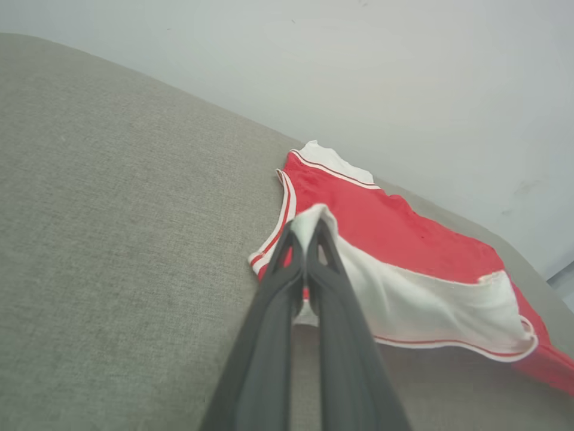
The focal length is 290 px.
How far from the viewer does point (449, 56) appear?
0.59 meters

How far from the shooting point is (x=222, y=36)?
0.57 metres

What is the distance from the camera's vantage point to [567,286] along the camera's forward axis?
3.576 feet

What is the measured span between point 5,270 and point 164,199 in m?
0.11

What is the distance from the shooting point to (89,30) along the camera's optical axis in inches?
22.27

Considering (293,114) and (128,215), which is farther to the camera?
(293,114)

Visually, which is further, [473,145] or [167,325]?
[473,145]

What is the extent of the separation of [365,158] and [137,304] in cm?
65.1

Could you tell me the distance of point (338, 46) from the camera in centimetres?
57.9

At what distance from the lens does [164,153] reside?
306 millimetres

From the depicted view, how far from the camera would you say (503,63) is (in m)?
0.60

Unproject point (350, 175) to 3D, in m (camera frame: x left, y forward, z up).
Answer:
(-0.105, 0.478, 0.068)

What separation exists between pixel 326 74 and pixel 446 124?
1.091 feet

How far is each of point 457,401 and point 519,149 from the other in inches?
30.94

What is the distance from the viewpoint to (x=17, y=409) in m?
0.14

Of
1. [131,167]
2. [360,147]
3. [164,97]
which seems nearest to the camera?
[131,167]

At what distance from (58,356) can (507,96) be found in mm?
895

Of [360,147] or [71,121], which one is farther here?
[360,147]

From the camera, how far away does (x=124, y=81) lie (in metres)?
0.40

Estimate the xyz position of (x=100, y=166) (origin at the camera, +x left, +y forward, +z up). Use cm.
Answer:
(15.6, 25.7, 4.2)

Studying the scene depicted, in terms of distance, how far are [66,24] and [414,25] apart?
67.8cm

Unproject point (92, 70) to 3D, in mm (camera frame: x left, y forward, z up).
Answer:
(248, 385, 185)

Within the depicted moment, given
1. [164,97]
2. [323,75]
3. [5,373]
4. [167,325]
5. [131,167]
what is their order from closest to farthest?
[5,373], [167,325], [131,167], [164,97], [323,75]
